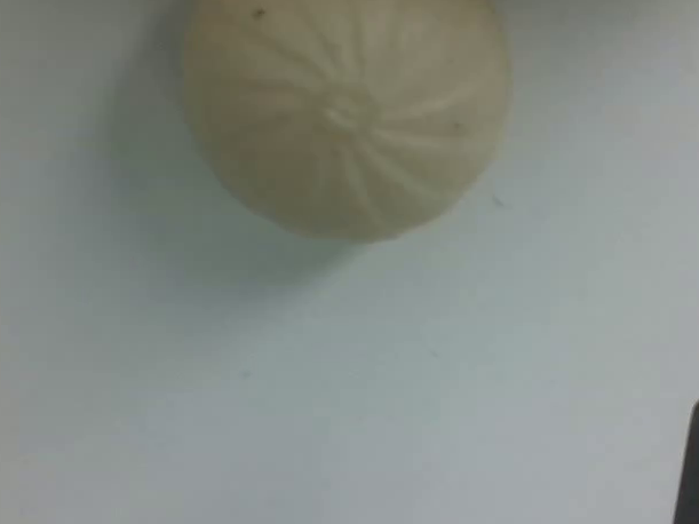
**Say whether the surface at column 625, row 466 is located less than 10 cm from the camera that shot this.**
no

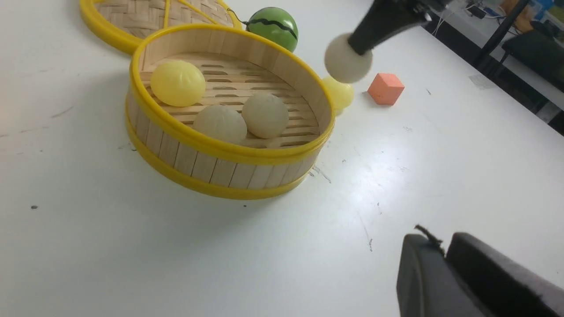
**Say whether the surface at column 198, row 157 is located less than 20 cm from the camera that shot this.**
no

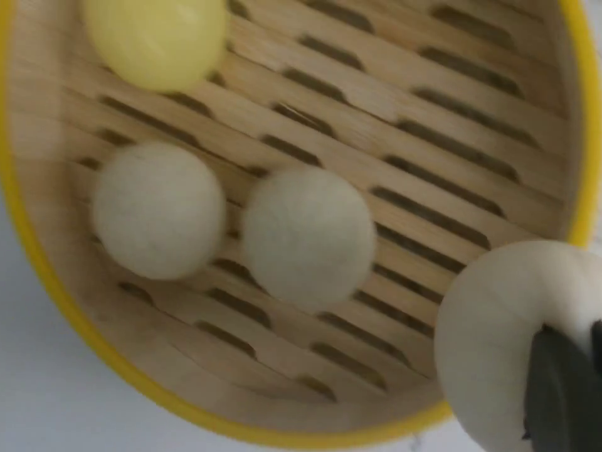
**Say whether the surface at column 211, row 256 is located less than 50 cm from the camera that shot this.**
yes

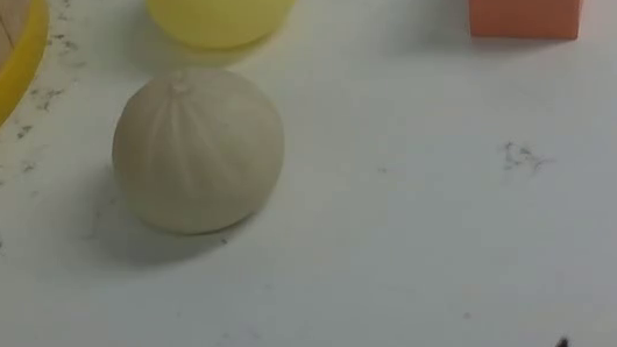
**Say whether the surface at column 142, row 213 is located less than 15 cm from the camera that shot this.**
no

